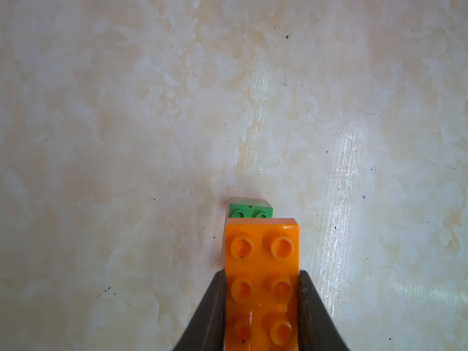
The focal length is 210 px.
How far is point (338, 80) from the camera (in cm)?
21.3
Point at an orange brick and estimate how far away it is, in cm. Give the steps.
Position in the image: (262, 286)
Edge pixels: (226, 285), (297, 286)
Apparent span = sqrt((297 - 226)^2 + (286 - 285)^2) = 71 px
Real span ≈ 2.8 cm
Depth = focal length * real span / apparent span = 210 * 2.8 / 71 = 8.3 cm
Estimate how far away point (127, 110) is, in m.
0.197
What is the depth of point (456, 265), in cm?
20.9
